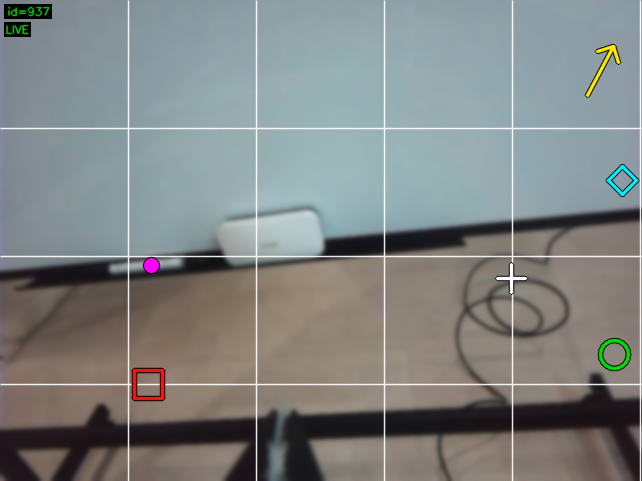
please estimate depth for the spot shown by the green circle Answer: 116.5 centimeters.
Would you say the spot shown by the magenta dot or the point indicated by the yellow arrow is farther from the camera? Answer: The spot shown by the magenta dot.
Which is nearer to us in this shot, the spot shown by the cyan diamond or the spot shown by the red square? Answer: The spot shown by the cyan diamond.
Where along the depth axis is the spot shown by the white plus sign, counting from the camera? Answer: 148.9 centimeters.
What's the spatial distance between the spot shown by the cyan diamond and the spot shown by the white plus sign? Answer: 104.7 centimeters.
